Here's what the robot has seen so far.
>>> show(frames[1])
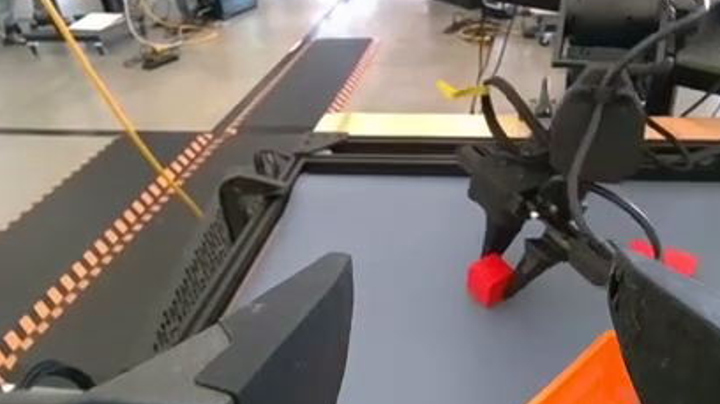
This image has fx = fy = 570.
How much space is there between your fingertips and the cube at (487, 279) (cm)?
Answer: 39.6
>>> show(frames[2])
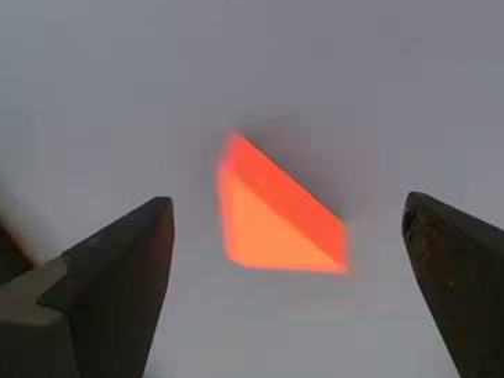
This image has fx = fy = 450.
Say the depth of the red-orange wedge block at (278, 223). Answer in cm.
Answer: 15.7
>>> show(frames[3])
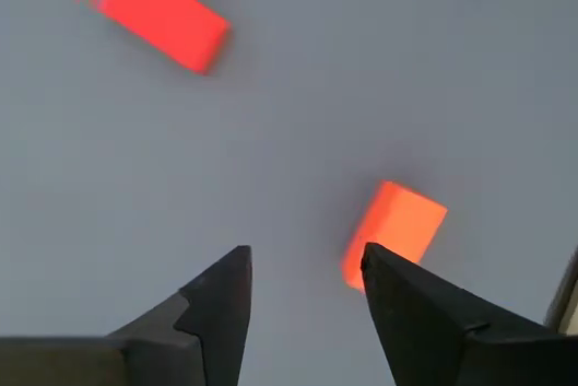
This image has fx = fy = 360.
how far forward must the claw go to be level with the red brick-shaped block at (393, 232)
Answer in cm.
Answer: 8.5
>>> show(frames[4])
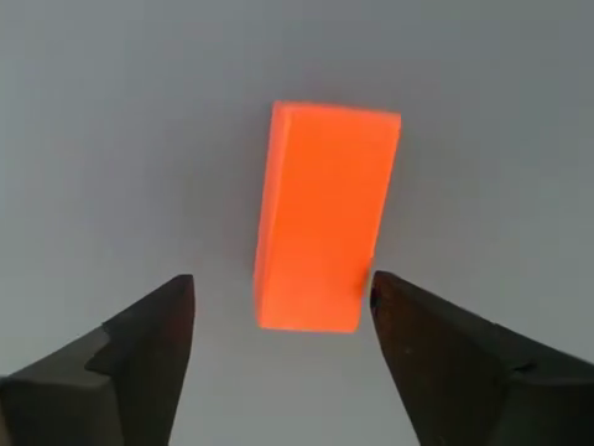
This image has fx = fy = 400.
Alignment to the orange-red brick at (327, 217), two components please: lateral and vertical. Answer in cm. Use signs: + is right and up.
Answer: +1.3, +1.9
